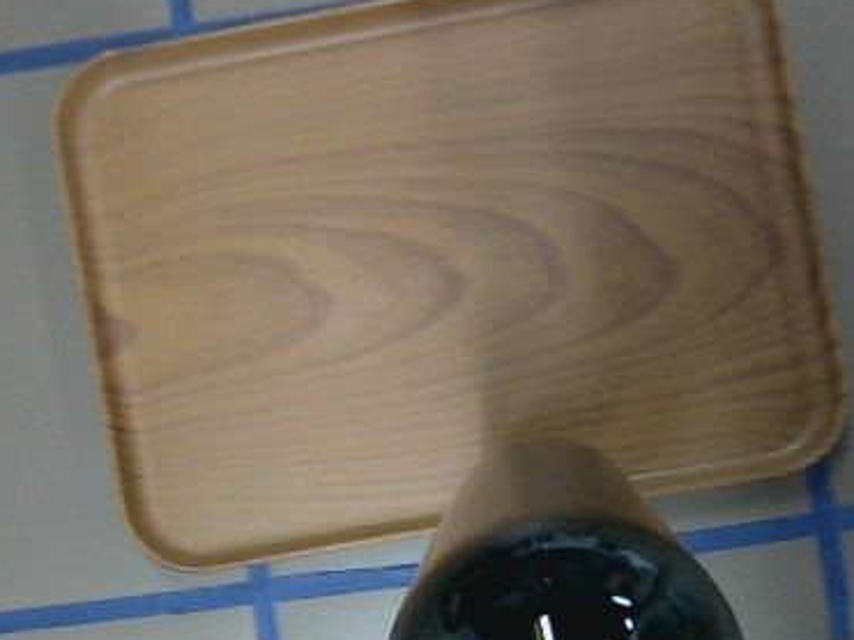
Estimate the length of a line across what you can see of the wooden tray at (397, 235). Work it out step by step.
True size ≈ 31.3 cm
Edges: (92, 326), (805, 197)
Size in pixels = √((805 - 92)² + (326 - 197)²) = 725 px
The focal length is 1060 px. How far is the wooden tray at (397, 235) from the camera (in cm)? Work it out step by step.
Depth = focal length · true size / size in pixels = 1060 · 31.3 / 725 = 45.8 cm
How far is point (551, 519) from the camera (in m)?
0.209
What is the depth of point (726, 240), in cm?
45.3
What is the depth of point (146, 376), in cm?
46.5
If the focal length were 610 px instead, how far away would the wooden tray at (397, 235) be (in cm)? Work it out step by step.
Depth = focal length · true size / size in pixels = 610 · 31.3 / 725 = 26.3 cm
